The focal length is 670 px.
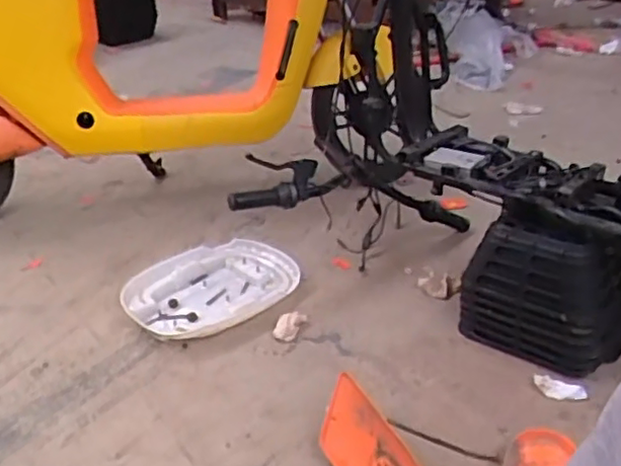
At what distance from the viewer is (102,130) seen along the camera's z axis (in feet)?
5.387

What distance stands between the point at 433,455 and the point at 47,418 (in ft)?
2.105

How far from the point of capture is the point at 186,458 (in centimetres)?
104.0

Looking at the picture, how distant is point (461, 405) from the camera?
1.112 metres

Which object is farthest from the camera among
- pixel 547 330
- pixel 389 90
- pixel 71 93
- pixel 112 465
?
pixel 389 90

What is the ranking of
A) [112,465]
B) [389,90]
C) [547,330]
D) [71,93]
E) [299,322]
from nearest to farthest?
[112,465], [547,330], [299,322], [71,93], [389,90]

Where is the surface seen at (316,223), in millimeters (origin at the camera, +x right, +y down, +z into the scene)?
(15, -24, 1641)

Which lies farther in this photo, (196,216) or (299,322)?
(196,216)

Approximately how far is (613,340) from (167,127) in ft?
3.705

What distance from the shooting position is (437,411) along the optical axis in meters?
1.102

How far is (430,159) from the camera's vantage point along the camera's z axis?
1.262 metres

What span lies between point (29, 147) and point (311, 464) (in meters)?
1.068

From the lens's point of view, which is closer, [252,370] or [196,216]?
[252,370]

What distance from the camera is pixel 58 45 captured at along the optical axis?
1.560 m

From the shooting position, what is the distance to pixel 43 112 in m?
1.606

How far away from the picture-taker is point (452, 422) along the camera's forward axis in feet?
3.555

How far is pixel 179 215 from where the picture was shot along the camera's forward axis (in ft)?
5.751

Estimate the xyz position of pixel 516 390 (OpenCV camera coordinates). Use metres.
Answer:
(0.352, 0.270, 1.134)

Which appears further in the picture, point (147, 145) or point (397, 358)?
point (147, 145)

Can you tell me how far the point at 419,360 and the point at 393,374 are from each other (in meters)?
0.064

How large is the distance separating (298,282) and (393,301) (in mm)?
207

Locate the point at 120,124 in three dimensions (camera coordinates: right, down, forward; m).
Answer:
(-0.469, -0.268, 1.652)

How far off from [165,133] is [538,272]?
3.256 ft
